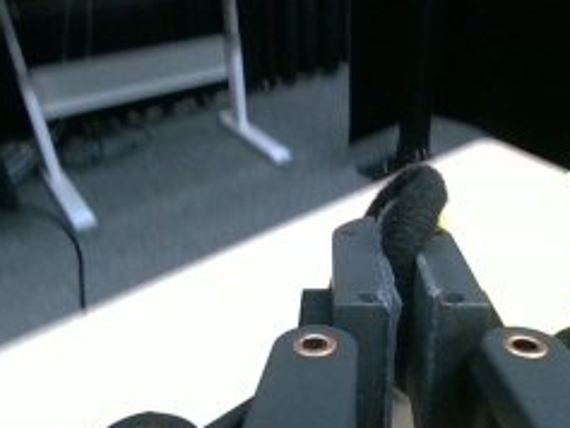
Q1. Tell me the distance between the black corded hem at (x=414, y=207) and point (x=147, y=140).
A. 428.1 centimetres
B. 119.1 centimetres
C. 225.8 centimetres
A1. C

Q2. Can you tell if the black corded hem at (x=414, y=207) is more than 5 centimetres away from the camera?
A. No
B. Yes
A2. B

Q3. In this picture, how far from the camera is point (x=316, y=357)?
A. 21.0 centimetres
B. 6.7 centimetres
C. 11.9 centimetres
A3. B

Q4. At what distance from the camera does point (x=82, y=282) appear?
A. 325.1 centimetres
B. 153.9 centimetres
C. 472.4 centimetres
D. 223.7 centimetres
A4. B

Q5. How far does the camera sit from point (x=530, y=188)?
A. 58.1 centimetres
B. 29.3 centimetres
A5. A

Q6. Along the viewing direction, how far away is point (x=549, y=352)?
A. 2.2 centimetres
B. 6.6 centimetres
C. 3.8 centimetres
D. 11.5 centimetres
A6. B

